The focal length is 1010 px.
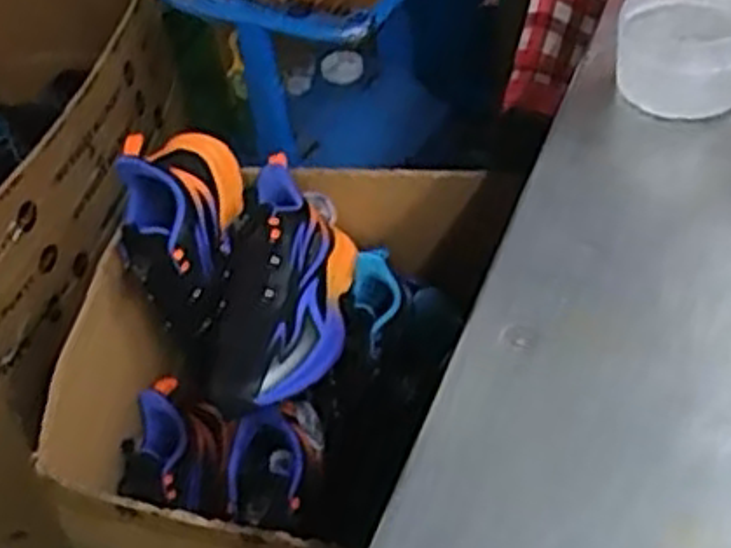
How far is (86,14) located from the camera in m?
1.488

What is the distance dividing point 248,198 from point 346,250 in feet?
0.369

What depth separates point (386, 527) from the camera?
50.7 centimetres

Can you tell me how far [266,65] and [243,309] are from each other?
0.536m

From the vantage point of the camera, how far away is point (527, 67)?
109.3 centimetres

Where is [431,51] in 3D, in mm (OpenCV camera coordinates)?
(105, -354, 1583)

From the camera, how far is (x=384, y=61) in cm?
160.6

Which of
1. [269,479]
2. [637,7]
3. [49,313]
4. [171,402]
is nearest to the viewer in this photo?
[637,7]

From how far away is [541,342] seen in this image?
1.893 feet

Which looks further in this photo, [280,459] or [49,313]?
[49,313]

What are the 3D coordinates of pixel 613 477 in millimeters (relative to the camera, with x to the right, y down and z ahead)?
(121, 98, 513)

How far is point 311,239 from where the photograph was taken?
3.033 ft

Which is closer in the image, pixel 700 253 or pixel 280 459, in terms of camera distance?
pixel 700 253

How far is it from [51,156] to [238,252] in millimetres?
338

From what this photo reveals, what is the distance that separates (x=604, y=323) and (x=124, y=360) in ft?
1.734

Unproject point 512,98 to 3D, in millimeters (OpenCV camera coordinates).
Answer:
(165, -198, 1128)

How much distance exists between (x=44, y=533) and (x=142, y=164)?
56.4 centimetres

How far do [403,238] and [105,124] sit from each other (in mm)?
438

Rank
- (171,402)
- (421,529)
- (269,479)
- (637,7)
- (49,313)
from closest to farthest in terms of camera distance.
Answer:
1. (421,529)
2. (637,7)
3. (269,479)
4. (171,402)
5. (49,313)

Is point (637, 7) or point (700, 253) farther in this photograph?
point (637, 7)

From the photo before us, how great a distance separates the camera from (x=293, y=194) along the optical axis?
960 mm

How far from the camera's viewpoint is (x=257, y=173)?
0.993 m

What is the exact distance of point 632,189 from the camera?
670mm
